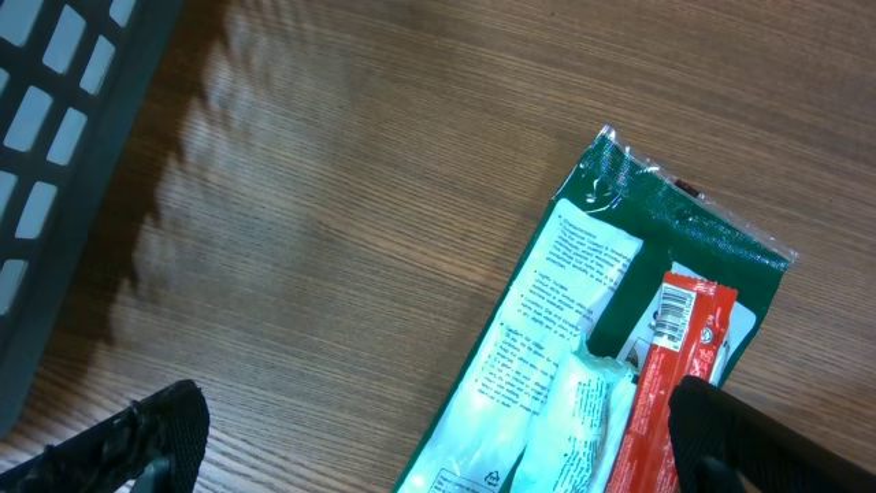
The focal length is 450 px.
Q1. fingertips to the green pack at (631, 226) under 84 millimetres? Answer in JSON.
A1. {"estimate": false}

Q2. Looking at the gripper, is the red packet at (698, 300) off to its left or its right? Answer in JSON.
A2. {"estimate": "right"}

